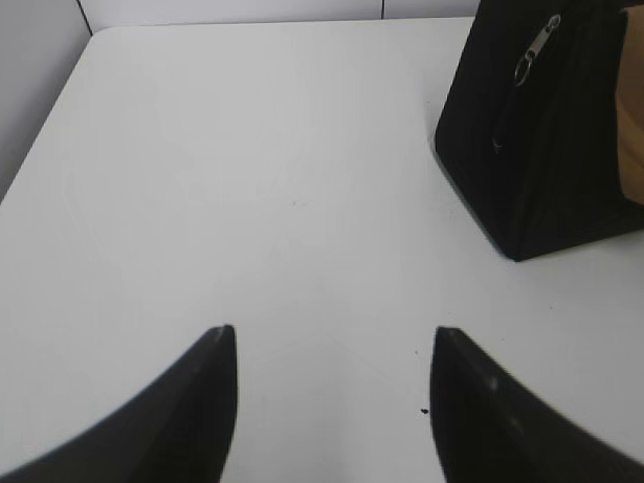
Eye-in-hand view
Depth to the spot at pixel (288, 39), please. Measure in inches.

I'd estimate 24.8 inches.

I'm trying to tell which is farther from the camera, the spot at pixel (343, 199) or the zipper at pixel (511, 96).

The spot at pixel (343, 199) sits farther back.

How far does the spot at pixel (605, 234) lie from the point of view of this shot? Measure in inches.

Roughly 15.2 inches from the viewpoint.

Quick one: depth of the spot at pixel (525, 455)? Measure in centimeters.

Maybe 7.6 centimeters.

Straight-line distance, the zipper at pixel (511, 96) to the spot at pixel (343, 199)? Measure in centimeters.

Somewhere around 15.6 centimeters.

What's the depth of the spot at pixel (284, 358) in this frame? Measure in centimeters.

Roughly 34.0 centimeters.

